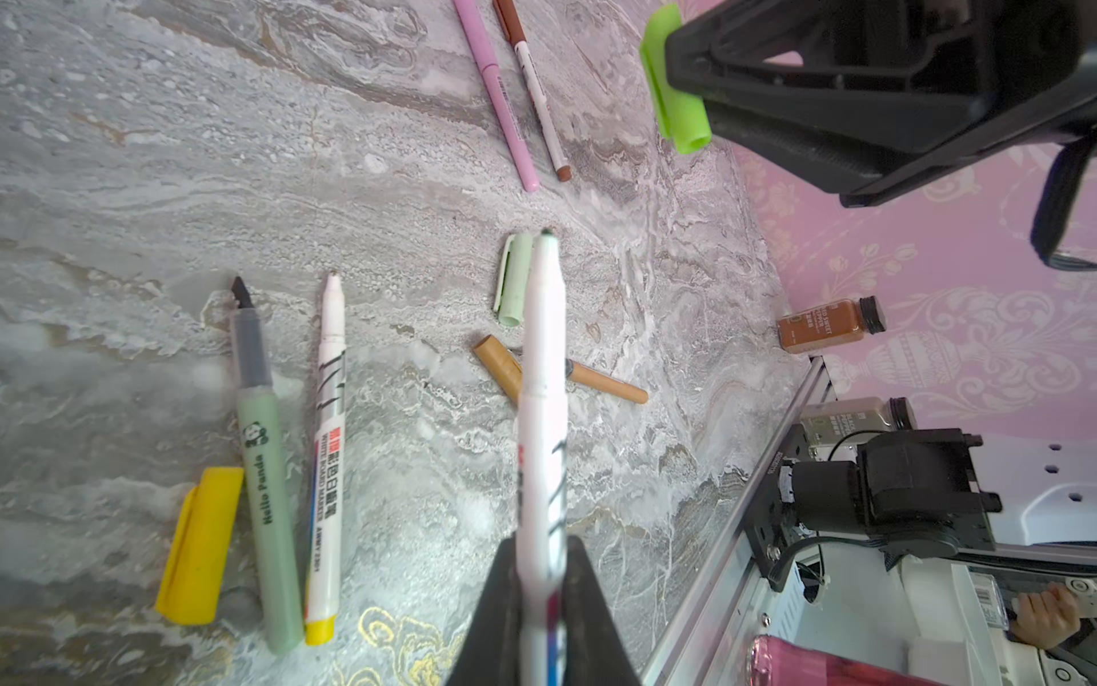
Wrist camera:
> How broad is the yellow cap at (x=188, y=584)?
I'd estimate 0.016 m.
> Distance of the pale green pen at (x=257, y=403) from the lens?
0.135 m, roughly.
> nearer the camera? the yellow cap at (x=188, y=584) or the white pen at (x=321, y=589)
The yellow cap, I think.
